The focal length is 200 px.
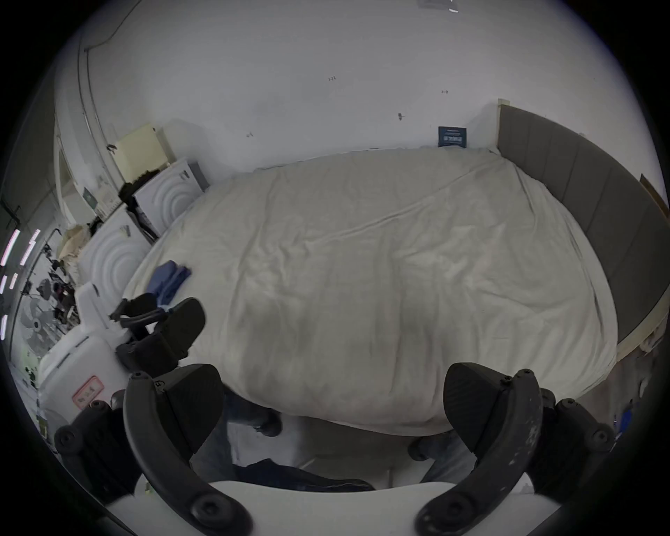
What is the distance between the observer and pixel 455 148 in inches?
32.76

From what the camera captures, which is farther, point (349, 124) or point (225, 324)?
point (349, 124)

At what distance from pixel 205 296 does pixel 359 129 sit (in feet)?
3.707

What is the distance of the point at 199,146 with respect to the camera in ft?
3.780

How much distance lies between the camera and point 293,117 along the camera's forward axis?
37.90 inches

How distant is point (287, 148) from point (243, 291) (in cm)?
109.3

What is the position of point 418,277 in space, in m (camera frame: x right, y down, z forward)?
(0.166, 0.017, 0.370)

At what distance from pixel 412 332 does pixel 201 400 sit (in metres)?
0.312

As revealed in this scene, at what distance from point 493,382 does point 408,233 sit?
1.434 ft

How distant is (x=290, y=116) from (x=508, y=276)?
1313mm

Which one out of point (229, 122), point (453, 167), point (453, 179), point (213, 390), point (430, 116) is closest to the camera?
point (213, 390)

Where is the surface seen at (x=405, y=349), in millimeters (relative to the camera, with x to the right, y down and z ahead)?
(113, 130, 291)

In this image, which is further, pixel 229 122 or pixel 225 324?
pixel 229 122

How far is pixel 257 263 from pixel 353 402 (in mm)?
397

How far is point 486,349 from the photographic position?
9.70 inches

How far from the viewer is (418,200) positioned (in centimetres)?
52.6

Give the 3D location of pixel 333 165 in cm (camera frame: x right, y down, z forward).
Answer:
(-1.1, -49.4, 86.9)

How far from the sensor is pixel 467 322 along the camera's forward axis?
286 millimetres

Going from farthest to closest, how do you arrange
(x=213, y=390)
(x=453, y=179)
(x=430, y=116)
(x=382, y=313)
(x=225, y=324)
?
(x=430, y=116), (x=453, y=179), (x=225, y=324), (x=382, y=313), (x=213, y=390)

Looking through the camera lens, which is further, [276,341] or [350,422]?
[276,341]

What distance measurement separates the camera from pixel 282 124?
100.2 cm

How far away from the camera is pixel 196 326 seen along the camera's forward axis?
154 mm

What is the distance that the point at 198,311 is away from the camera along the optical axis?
159mm
